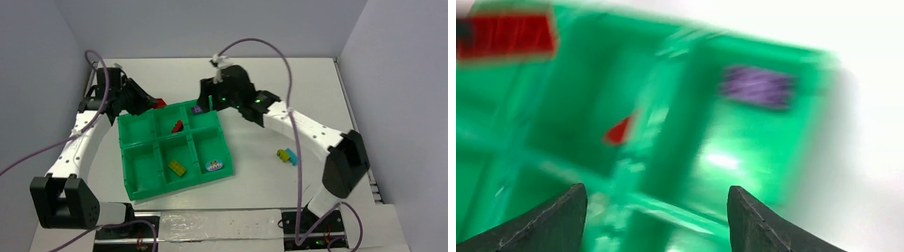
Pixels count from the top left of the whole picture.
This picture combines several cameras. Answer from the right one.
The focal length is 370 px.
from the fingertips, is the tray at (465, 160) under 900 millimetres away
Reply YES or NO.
YES
